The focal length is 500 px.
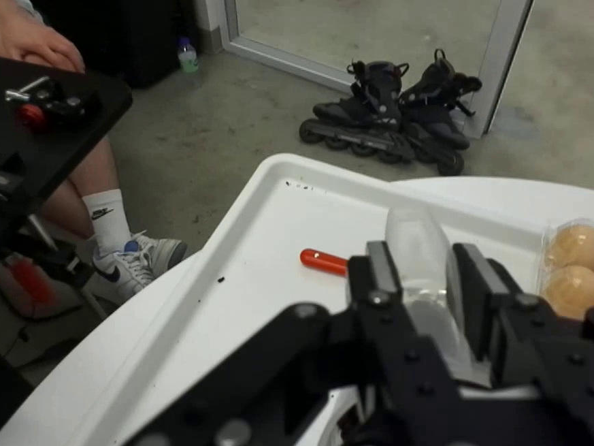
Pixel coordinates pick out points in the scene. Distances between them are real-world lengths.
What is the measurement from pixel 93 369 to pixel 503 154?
199.0 cm

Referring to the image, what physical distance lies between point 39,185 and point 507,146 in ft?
6.618

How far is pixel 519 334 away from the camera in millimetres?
112

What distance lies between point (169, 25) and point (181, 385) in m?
2.109

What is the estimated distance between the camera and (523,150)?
6.836 feet

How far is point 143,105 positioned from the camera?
2.215m

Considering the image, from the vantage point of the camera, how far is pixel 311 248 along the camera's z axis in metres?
0.494

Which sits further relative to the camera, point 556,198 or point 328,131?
point 328,131

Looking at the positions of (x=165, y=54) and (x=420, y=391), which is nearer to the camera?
(x=420, y=391)

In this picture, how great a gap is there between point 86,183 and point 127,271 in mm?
247

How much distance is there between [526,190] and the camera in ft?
1.799

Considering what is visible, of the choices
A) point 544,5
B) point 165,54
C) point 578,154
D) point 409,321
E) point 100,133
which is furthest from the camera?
point 544,5

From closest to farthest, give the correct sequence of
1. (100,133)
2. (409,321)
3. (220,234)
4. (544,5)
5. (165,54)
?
(409,321), (220,234), (100,133), (165,54), (544,5)

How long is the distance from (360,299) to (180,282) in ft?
1.105

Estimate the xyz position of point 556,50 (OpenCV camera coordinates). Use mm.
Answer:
(1368, -913, 2560)

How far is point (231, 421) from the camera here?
0.291ft

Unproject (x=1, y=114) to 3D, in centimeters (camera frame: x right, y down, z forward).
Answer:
(-30.1, -11.0, 52.9)

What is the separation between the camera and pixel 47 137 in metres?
0.504

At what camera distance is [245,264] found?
19.11 inches

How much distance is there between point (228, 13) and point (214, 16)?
0.282ft

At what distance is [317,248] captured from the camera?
0.493 meters

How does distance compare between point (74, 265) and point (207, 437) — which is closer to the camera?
point (207, 437)

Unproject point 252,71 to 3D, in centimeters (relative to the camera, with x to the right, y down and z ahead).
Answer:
(-21.3, -72.6, 240.5)
